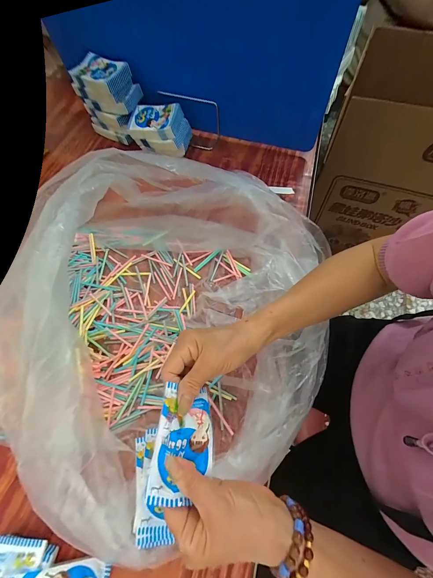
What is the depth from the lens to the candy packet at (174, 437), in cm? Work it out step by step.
Opposite edges: (202, 388), (180, 507)
True span across the view: about 12.0 cm
Span in the image = sqrt((202 - 180)^2 + (507 - 388)^2) = 121 px
Focal length: about 250 px
Depth = focal length * true span / span in the image = 250 * 12.0 / 121 = 24.8 cm
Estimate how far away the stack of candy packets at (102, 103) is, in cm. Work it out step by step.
Opposite edges: (88, 53), (133, 142)
True span across the view: about 21.8 cm
Span in the image = sqrt((133 - 88)^2 + (142 - 53)^2) = 100 px
Depth = focal length * true span / span in the image = 250 * 21.8 / 100 = 54.5 cm
